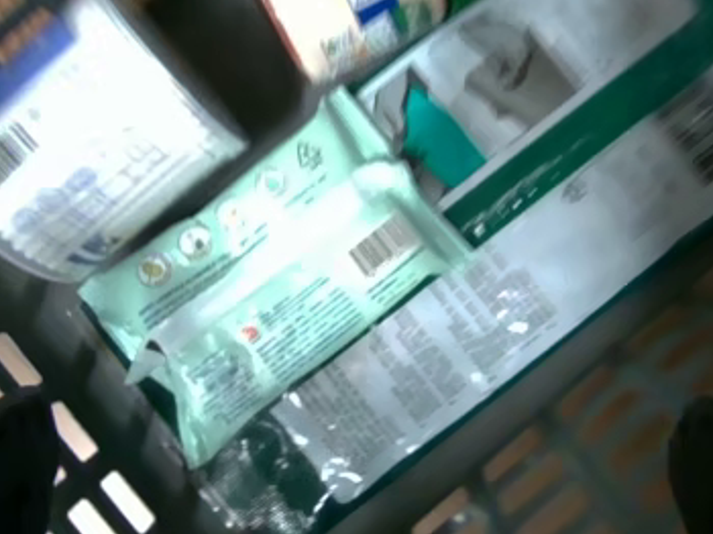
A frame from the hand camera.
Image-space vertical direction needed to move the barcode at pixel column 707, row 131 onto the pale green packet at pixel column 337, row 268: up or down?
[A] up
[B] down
B
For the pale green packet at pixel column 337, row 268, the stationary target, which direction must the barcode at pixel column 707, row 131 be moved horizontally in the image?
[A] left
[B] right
A
